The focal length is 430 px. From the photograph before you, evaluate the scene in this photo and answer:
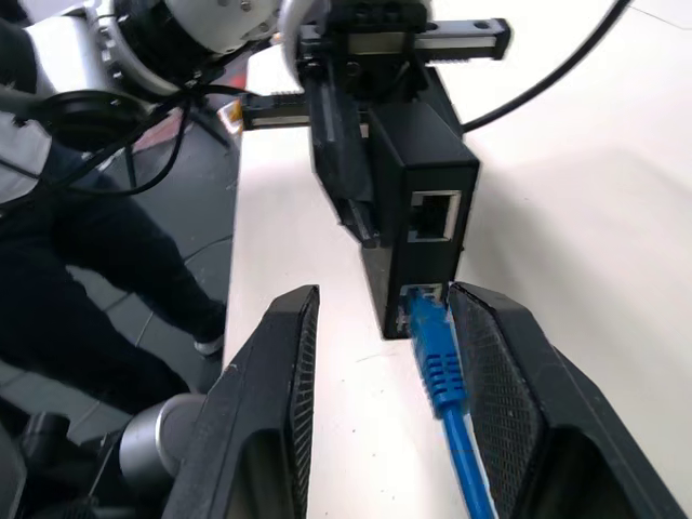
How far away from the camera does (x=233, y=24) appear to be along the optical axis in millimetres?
215

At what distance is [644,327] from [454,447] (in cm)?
14.6

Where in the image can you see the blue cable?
(443,374)

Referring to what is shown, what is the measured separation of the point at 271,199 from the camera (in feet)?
1.128

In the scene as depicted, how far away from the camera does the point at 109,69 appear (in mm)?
239

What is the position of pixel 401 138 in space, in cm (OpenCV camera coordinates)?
(1.6, -3.1, 11.1)

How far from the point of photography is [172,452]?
0.354m

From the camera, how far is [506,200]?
0.860ft

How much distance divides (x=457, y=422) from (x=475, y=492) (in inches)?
0.58

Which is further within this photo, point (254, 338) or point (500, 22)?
point (500, 22)

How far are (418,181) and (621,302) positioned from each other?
0.509ft

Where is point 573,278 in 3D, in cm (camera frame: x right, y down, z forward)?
(11.8, 1.0, 21.6)

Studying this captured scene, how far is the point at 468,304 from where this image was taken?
3.43 inches

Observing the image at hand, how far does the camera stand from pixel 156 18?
21.6cm

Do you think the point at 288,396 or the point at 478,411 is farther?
the point at 478,411

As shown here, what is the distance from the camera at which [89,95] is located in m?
0.239

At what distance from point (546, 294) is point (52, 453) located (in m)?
0.480

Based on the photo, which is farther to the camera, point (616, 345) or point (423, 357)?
point (616, 345)
